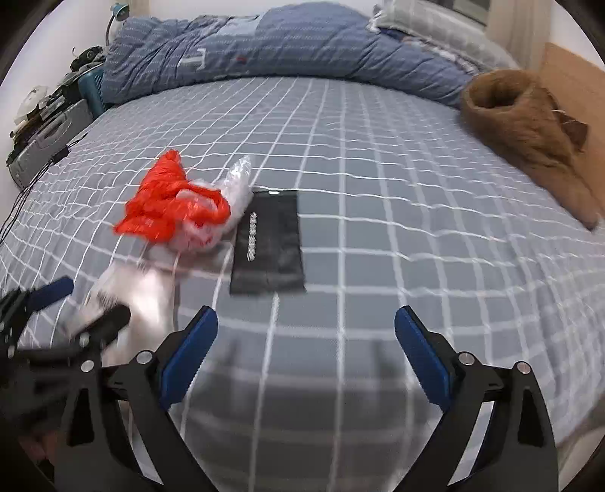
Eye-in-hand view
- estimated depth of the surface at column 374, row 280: 18.3 cm.
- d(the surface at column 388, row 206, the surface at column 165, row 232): 21.2 cm.
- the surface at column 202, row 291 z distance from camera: 17.4 cm.
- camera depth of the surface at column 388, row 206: 23.7 cm.
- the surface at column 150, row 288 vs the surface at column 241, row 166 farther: The surface at column 241, row 166.
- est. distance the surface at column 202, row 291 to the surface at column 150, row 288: 4.4 cm.
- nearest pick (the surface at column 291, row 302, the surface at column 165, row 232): The surface at column 165, row 232.
